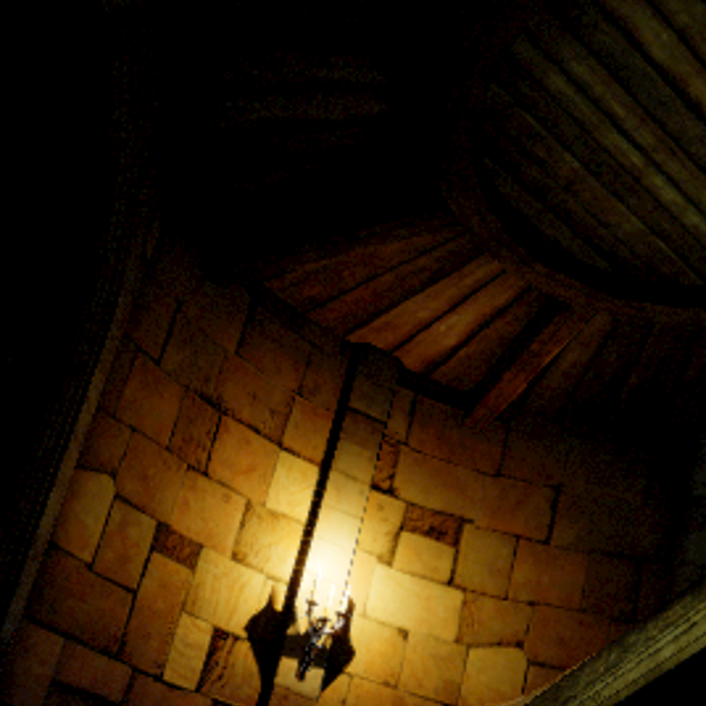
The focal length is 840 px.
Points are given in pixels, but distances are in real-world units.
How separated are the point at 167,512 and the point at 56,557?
51.3 inches

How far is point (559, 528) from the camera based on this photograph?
912 cm

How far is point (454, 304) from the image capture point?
8.45 metres

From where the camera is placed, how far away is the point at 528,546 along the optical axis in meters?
8.99

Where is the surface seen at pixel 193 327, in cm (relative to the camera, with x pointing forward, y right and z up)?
(786, -149, 19)

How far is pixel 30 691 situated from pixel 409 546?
14.0ft

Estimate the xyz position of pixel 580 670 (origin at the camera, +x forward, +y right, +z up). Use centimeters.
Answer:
(580, 153, -219)

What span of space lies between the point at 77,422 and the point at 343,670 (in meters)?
3.74

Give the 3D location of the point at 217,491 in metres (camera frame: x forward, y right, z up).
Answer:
(7.74, -1.27, -1.32)

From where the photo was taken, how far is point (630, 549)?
29.4ft

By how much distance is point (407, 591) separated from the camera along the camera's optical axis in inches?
335

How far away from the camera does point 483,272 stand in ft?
26.2

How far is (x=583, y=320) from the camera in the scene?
756 centimetres

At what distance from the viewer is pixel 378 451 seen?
29.1 feet

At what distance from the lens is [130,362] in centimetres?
708
